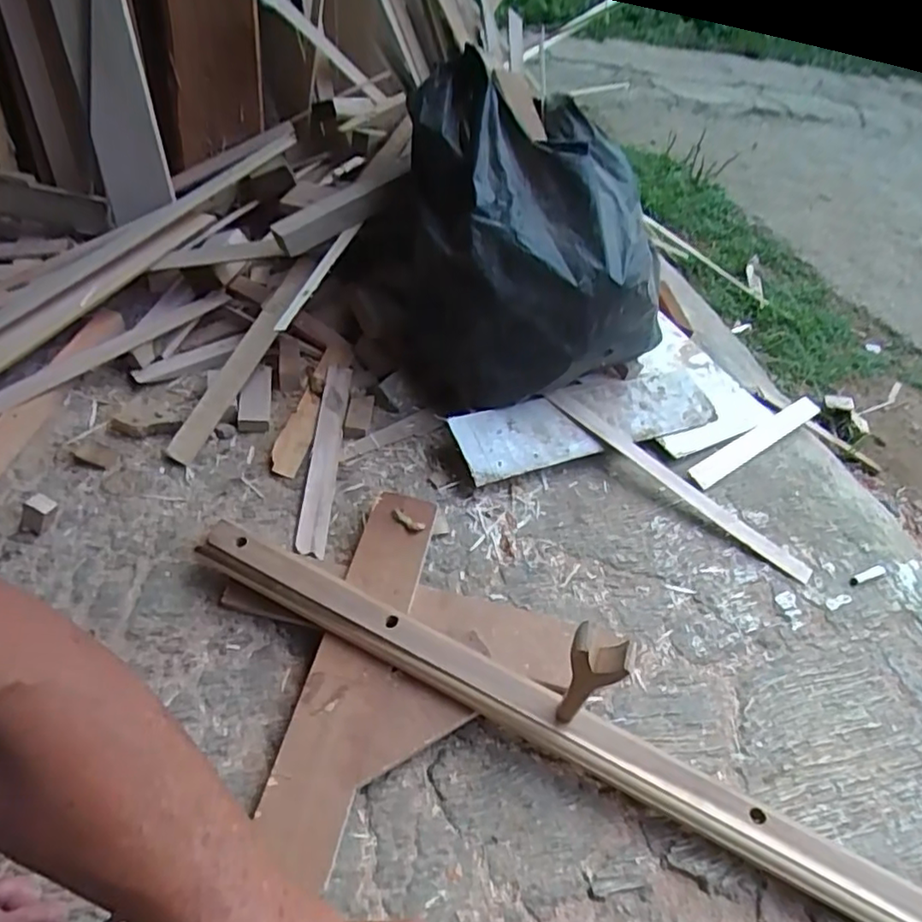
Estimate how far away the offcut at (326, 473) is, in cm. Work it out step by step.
Edges: (339, 365), (308, 554)
Real span ≈ 20.2 cm
Span in the image = √((339 - 308)² + (554 - 365)²) = 192 px
Focal length ≈ 640 px
Distance from the camera = focal length × real span / span in the image = 640 × 20.2 / 192 = 67.3 cm
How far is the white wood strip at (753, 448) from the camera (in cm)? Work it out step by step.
Edges: (693, 482), (813, 402)
Real span ≈ 17.7 cm
Span in the image = √((813 - 693)² + (482 - 402)²) = 144 px
Distance from the camera = focal length × real span / span in the image = 640 × 17.7 / 144 = 78.7 cm
